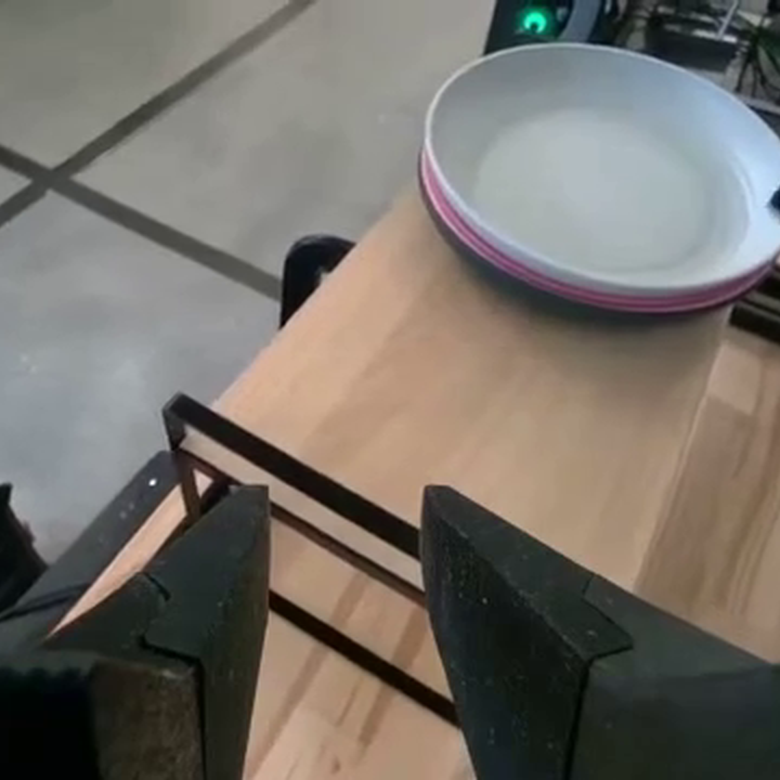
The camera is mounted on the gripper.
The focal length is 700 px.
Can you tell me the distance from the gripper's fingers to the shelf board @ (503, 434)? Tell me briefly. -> Distance from the fingertips to the shelf board @ (503, 434): 9.2 in.
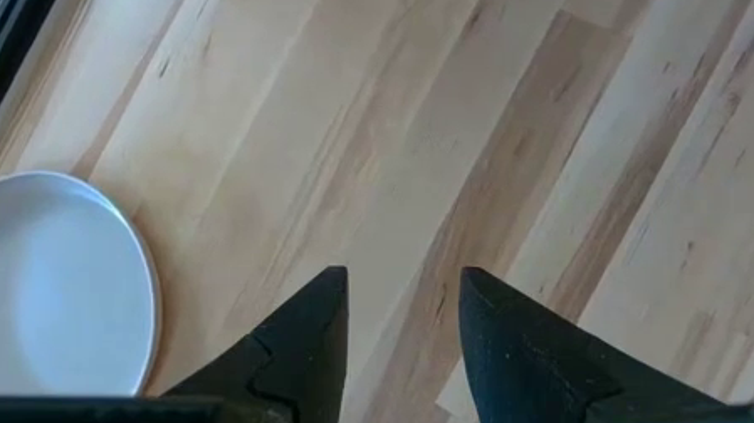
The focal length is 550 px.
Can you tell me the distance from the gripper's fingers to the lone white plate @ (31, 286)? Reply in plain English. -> Distance from the fingertips to the lone white plate @ (31, 286): 13.7 in.
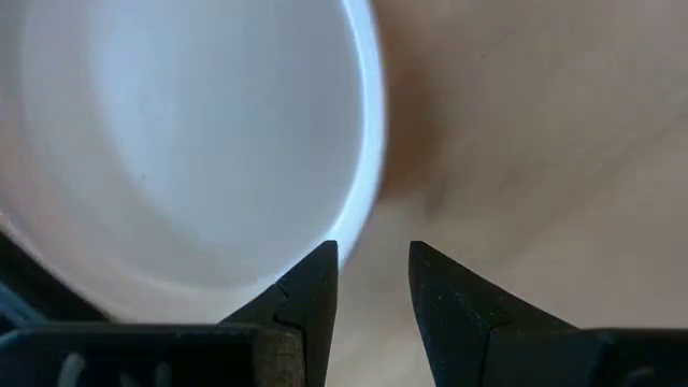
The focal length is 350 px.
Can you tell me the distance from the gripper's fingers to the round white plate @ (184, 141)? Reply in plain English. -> Distance from the fingertips to the round white plate @ (184, 141): 3.6 in.
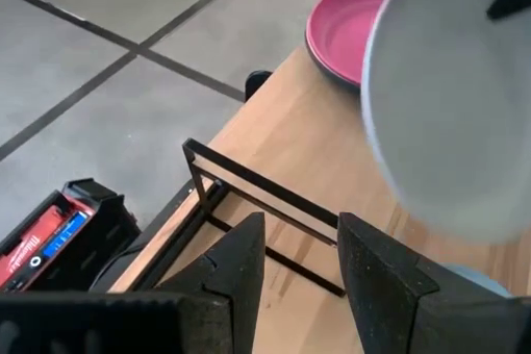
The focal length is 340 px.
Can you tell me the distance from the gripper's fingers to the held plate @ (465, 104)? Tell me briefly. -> Distance from the fingertips to the held plate @ (465, 104): 7.9 in.
